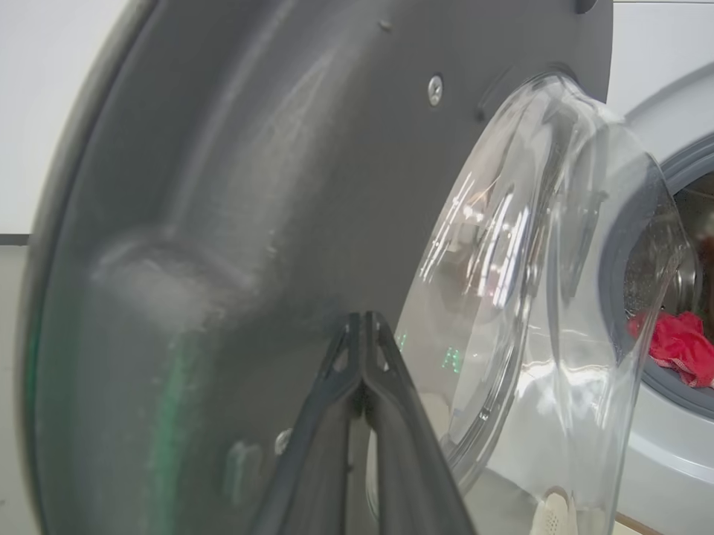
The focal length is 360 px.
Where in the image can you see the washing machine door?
(232, 185)

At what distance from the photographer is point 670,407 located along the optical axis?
0.42m

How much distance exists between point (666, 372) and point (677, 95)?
326 millimetres

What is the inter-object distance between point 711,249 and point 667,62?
1.544 feet

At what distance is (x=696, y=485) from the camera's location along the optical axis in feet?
1.30

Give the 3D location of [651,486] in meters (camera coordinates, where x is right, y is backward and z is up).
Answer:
(0.390, -0.431, -0.290)

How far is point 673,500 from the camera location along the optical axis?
0.42 meters

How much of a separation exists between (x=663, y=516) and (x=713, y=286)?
0.43 metres

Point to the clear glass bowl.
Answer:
(538, 297)

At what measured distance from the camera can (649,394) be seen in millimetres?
427

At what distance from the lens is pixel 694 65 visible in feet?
1.07

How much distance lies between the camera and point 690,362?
42.2 centimetres

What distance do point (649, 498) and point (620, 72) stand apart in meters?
0.53

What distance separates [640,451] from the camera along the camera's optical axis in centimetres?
43.1

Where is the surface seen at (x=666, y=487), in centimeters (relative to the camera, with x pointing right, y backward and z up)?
(40.1, -42.0, -28.5)

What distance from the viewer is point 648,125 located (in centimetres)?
36.6
